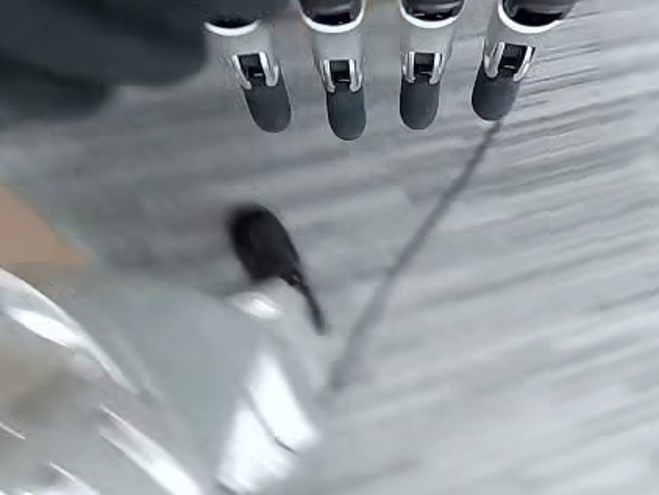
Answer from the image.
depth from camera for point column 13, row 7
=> Looks like 6.2 cm.
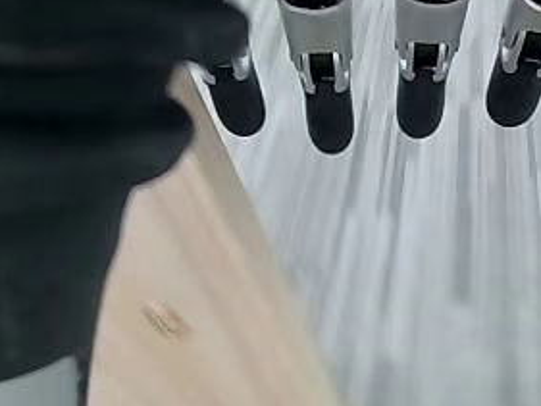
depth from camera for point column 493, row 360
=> Looks like 78.9 cm.
